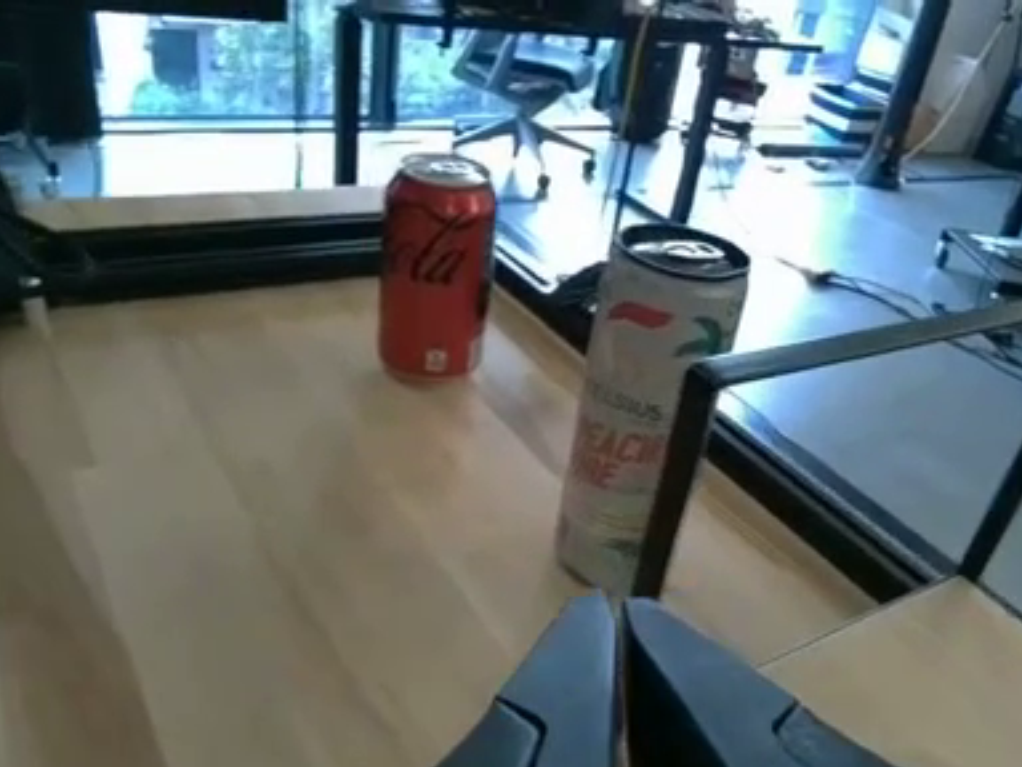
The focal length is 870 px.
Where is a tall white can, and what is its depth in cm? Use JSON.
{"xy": [677, 275], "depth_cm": 31.7}
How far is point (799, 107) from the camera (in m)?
4.88
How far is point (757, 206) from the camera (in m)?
3.80
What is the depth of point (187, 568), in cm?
37.2
